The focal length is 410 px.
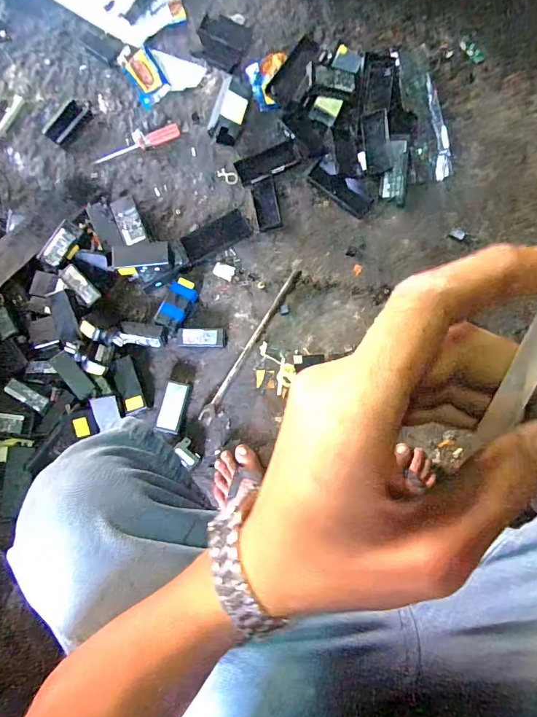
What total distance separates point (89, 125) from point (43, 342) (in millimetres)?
474

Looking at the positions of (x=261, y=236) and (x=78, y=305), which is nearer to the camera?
(x=78, y=305)

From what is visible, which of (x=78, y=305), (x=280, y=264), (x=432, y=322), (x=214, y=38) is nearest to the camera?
(x=432, y=322)

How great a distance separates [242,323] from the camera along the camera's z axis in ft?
2.553

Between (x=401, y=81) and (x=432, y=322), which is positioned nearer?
(x=432, y=322)

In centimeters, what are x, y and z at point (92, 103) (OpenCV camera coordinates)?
(-36.6, -51.9, 90.0)

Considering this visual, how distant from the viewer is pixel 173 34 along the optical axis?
3.041 feet

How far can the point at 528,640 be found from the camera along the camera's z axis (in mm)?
293

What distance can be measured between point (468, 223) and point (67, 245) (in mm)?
740

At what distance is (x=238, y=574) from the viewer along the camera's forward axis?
16.0 cm

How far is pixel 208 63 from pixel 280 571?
1.018m

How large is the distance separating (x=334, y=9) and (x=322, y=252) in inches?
19.71

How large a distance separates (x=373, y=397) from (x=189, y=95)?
0.959m

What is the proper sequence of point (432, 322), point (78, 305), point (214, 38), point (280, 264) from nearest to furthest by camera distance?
point (432, 322) < point (78, 305) < point (280, 264) < point (214, 38)

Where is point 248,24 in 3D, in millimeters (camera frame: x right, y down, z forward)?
(-45, -669, 917)

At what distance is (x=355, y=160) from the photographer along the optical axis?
81.5cm

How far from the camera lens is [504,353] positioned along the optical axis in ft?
0.505

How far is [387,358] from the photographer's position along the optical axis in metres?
0.124

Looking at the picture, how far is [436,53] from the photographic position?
897 millimetres

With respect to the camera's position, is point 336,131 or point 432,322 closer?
point 432,322

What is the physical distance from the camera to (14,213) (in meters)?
0.843

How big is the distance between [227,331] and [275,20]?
0.638 metres

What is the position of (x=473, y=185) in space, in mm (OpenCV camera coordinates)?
(374, -312, 814)
